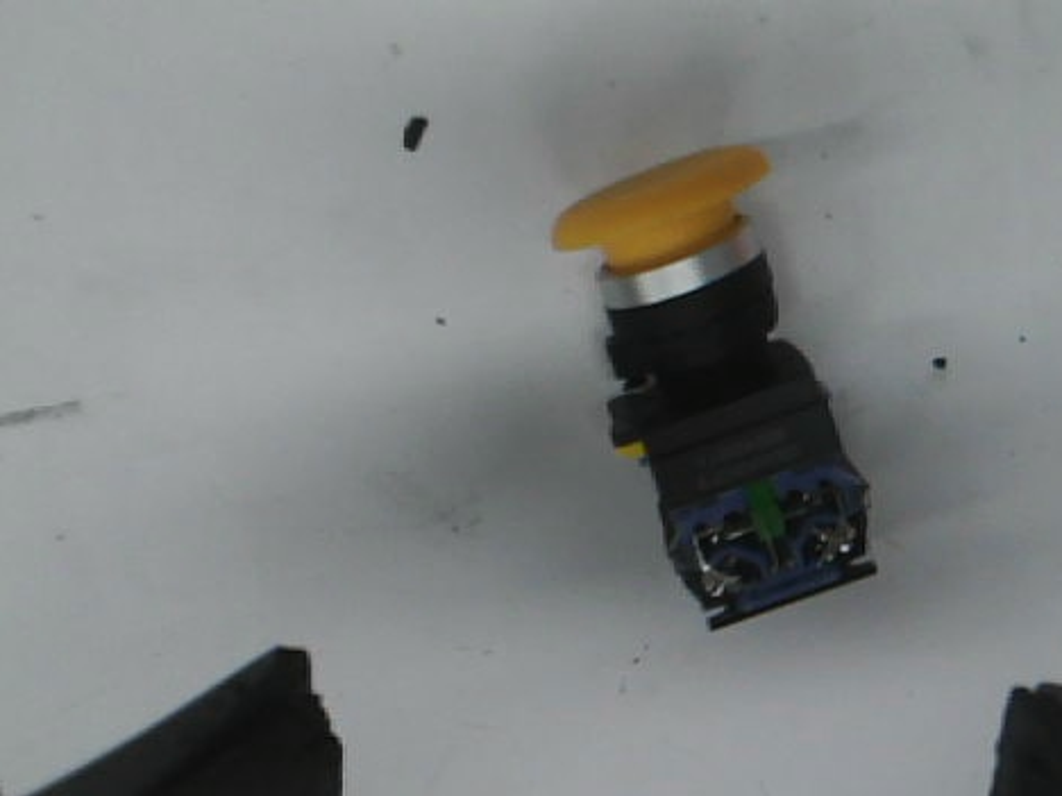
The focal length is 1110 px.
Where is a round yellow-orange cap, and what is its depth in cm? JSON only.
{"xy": [666, 214], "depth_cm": 17.4}
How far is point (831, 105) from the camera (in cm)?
20.3
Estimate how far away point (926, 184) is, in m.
0.207
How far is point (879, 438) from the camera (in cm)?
21.9
